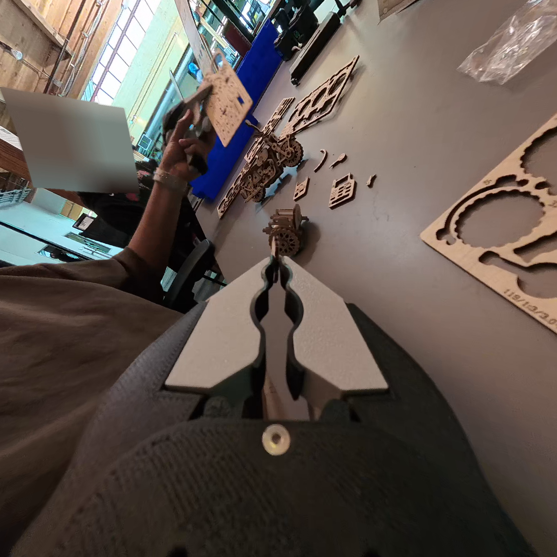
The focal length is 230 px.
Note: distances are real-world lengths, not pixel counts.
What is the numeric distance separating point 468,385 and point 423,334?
0.029 meters

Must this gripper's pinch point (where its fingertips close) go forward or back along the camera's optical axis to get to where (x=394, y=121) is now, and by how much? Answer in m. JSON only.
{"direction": "forward", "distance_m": 0.066}

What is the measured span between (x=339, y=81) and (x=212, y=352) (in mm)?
447

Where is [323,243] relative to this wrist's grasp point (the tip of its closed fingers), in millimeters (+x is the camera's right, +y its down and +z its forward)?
(43, -19, 72)

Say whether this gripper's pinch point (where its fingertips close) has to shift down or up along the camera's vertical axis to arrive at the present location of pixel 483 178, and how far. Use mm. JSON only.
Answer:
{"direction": "up", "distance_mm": 42}

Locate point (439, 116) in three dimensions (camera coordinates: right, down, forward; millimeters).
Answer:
(124, -125, 180)

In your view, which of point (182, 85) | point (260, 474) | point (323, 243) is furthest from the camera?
point (182, 85)

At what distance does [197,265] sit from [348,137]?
0.371 metres

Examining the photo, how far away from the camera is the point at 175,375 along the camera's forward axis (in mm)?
67

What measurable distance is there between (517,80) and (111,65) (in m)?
7.309

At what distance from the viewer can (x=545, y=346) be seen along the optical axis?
0.298 feet

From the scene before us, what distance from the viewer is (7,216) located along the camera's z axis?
161.74 inches

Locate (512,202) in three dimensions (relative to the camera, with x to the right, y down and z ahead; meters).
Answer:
(0.119, -0.039, 0.119)

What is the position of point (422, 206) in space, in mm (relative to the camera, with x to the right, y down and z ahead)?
(97, -49, 159)

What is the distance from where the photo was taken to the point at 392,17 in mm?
311

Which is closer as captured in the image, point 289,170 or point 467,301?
point 467,301

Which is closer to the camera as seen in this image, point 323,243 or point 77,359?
point 323,243

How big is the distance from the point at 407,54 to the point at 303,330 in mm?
332

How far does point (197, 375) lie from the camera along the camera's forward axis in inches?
2.63

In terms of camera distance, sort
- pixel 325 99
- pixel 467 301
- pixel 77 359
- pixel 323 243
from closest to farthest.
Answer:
pixel 467 301 → pixel 323 243 → pixel 77 359 → pixel 325 99

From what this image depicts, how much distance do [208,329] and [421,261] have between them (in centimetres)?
13.1

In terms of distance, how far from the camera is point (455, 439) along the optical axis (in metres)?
0.054

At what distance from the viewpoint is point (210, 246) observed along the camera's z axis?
1.623 feet

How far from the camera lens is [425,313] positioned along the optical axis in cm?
12.9

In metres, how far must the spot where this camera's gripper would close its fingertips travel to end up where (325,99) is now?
0.335

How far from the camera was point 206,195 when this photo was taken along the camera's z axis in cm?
70.5

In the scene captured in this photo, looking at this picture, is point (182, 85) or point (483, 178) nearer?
point (483, 178)
